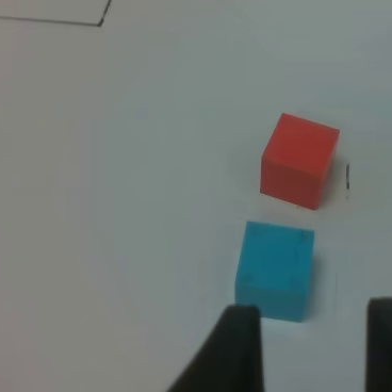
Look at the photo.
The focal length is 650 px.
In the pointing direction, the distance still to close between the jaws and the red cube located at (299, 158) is 0.274 m.
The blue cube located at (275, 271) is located 0.239 m from the end effector's fingertips.
